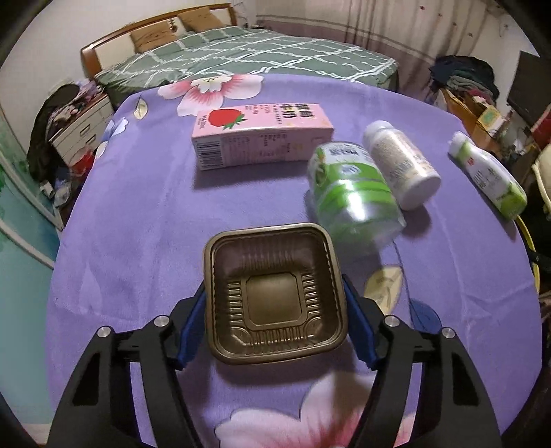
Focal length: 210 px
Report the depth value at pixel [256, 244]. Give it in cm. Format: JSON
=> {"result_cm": 11.2}
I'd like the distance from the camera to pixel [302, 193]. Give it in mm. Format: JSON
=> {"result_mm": 172}
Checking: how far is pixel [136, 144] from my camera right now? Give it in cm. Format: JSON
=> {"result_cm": 20.7}
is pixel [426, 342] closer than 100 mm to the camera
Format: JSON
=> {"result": true}
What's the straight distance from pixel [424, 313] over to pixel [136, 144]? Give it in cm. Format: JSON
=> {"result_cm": 34.0}
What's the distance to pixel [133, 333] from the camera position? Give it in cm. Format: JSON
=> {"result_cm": 6.6}
